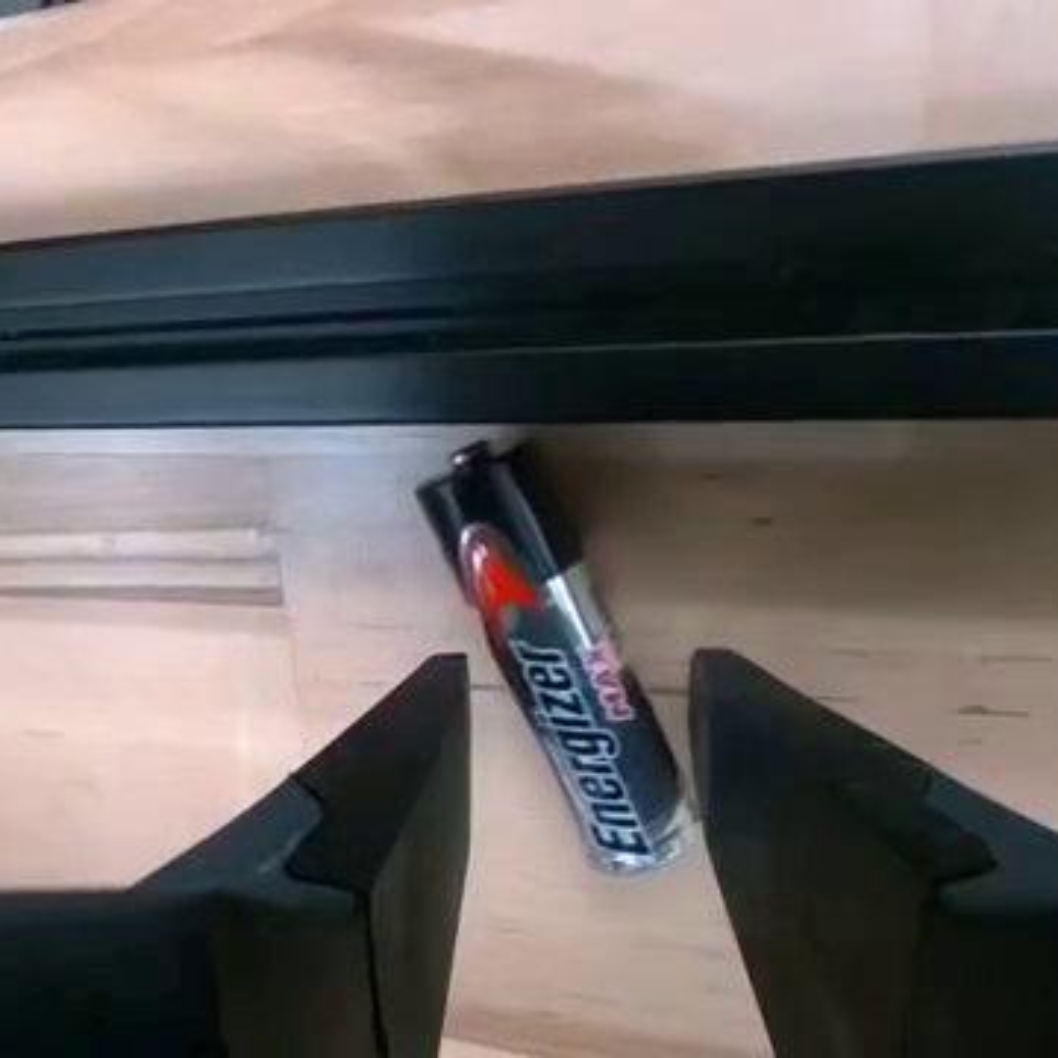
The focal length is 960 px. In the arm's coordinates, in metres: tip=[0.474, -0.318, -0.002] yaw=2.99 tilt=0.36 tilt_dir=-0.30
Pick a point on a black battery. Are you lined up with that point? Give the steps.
Black battery: at (559, 706)
Spot straight below the gripper: (599, 695)
Error right in the image ~ 0.000 m
Error up in the image ~ 0.006 m
Image right, in the arm's axes = (cos(yaw), sin(yaw)) = (cos(2.99), sin(2.99)) = (-0.989, 0.151)
Image up, in the arm's axes = (-sin(yaw), cos(yaw)) = (-0.151, -0.989)
Move = error right * image right + error up * image up = 0.000 * (-0.989, 0.151) + 0.006 * (-0.151, -0.989) = (-0.001, -0.006) m
Goal = tip + move = (0.474, -0.318) + (-0.001, -0.006) = (0.473, -0.324) m
Length of the move = sqrt((-0.001)**2 + (-0.006)**2) = 0.006 m
Lined up (within 0.02 m)? 0.006 < 0.02, so yes
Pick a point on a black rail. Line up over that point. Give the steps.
Black rail: at (489, 310)
Spot straight below the gripper: (599, 695)
Error right in the image ~ -0.007 m
Error up in the image ~ 0.043 m
Image right, in the arm's axes = (cos(yaw), sin(yaw)) = (cos(2.99), sin(2.99)) = (-0.989, 0.151)
Image up, in the arm's axes = (-sin(yaw), cos(yaw)) = (-0.151, -0.989)
Move = error right * image right + error up * image up = -0.007 * (-0.989, 0.151) + 0.043 * (-0.151, -0.989) = (0.000, -0.044) m
Goal = tip + move = (0.474, -0.318) + (0.000, -0.044) = (0.474, -0.362) m
Length of the move = sqrt(0.000**2 + (-0.044)**2) = 0.044 m
Lined up to begin with (within 0.02 m)? 0.044 >= 0.02, so no
